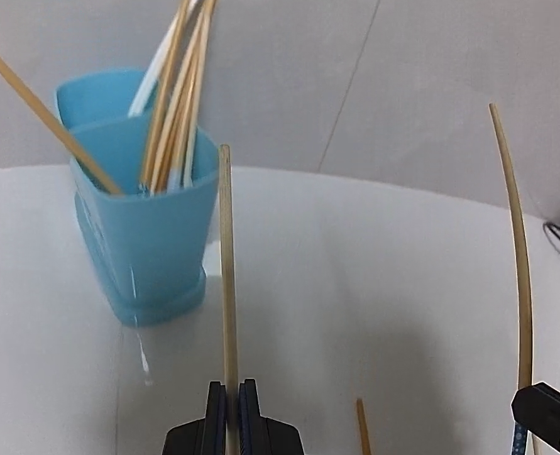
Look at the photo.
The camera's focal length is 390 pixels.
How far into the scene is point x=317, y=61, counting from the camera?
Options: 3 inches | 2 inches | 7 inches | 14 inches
14 inches
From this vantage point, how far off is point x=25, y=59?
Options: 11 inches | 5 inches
11 inches
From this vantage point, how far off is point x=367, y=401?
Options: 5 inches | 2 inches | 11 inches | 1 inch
11 inches
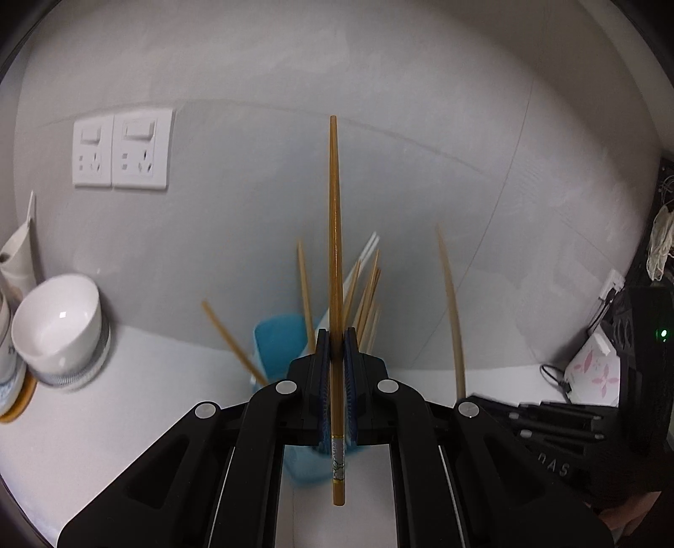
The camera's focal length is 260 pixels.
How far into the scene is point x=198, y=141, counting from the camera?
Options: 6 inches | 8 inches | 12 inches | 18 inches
8 inches
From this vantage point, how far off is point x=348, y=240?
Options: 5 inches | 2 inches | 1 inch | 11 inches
11 inches
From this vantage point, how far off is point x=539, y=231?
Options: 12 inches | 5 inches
12 inches
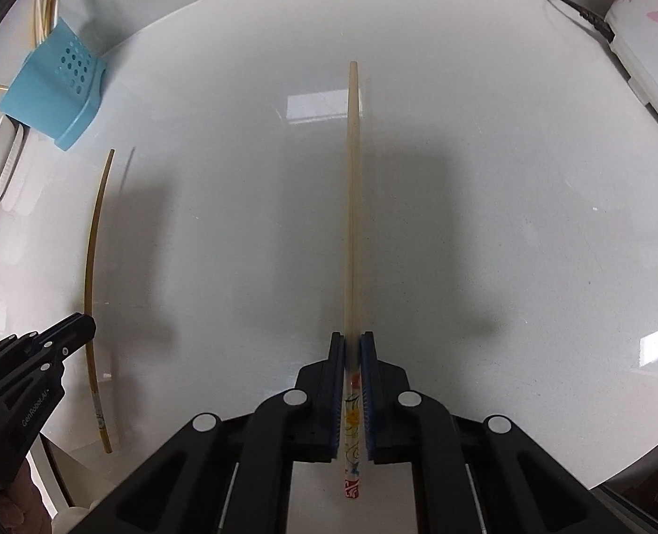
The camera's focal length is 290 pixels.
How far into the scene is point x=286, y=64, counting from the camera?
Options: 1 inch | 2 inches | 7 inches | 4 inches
7 inches
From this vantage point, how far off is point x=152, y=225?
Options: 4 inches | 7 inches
7 inches
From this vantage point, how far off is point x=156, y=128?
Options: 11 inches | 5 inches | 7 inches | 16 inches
7 inches
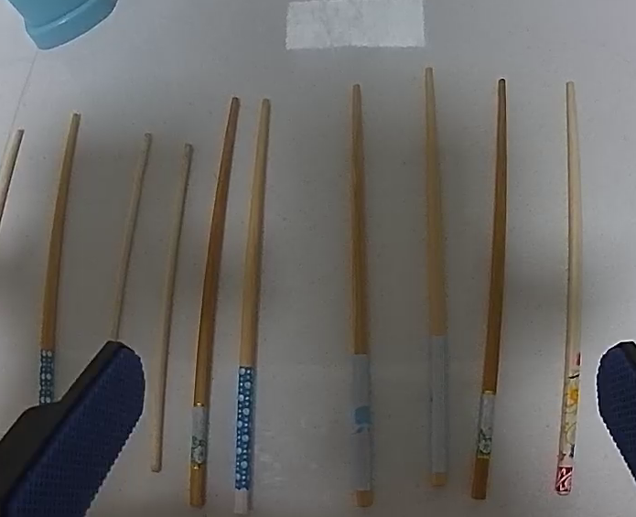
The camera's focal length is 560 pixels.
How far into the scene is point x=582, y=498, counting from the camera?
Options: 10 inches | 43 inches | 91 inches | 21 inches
10 inches
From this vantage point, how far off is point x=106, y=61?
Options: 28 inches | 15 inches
15 inches
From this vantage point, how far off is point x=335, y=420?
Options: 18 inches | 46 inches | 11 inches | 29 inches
11 inches
